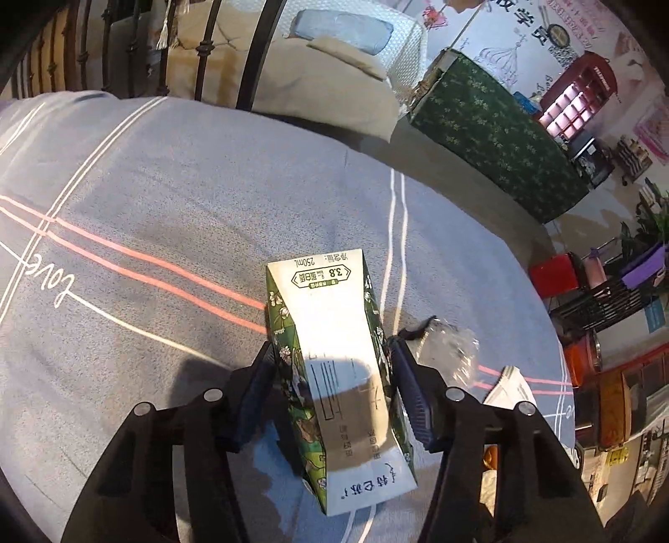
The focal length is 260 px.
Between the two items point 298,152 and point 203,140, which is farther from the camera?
point 298,152

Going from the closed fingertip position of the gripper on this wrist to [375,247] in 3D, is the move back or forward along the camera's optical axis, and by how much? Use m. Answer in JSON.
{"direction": "forward", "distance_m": 0.085}

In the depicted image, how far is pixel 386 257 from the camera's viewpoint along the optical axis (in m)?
0.215

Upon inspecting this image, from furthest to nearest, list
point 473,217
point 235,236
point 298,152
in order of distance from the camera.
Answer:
point 473,217 → point 298,152 → point 235,236

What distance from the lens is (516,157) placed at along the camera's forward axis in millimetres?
1568

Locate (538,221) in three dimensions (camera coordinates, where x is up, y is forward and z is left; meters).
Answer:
(0.624, 2.023, -2.126)

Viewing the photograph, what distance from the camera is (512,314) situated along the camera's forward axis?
25.6cm

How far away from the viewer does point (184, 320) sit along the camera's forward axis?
13.1cm

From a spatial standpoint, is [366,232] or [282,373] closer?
[282,373]

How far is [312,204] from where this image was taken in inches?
8.35

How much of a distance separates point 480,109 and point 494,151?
393 mm

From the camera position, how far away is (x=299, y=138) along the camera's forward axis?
0.815 feet

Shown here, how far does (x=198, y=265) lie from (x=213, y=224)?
0.113 ft

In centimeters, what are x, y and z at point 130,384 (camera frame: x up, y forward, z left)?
(-5.8, 10.0, 11.6)

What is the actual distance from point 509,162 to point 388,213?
7.181 feet

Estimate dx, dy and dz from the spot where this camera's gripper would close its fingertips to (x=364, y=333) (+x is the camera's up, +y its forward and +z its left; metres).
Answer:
(0.012, -0.022, -0.012)

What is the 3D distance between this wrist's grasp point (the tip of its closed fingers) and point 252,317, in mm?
56

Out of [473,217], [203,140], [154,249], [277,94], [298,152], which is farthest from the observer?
[473,217]

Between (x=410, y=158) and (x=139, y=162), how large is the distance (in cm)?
147.9

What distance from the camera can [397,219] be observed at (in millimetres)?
239

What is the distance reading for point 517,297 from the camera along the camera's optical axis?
0.276m

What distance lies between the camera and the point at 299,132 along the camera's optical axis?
25.4 cm

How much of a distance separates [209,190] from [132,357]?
135 millimetres

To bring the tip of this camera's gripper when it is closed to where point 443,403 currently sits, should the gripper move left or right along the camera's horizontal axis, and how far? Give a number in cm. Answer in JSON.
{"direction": "right", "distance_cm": 3.5}

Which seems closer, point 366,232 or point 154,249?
point 154,249

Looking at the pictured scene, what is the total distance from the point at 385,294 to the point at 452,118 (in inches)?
77.06

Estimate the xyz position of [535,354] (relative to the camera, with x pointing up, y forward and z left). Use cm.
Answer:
(-9.5, 24.6, -25.8)
